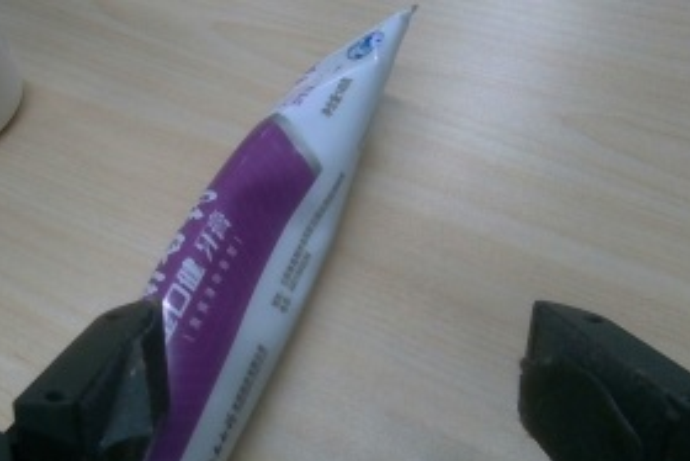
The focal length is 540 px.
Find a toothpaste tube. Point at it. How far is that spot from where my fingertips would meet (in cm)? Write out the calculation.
Where the fingertips would meet: pixel (336, 336), depth ≈ 11.2 cm
Toothpaste tube: pixel (232, 279), depth ≈ 12.5 cm
Forward = object depth - fingertip depth = 12.5 - 11.2 = 1.3 cm
Right of the fingertips ≈ -2.3 cm
Down from the fingertips ≈ -1.2 cm
Total distance = sqrt(forward^2 + right^2 + down^2) = sqrt(1.3^2 + (-2.3)^2 + (-1.2)^2) = 2.9 cm
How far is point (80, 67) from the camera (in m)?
0.217
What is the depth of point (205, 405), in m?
0.113
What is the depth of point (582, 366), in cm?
7.7
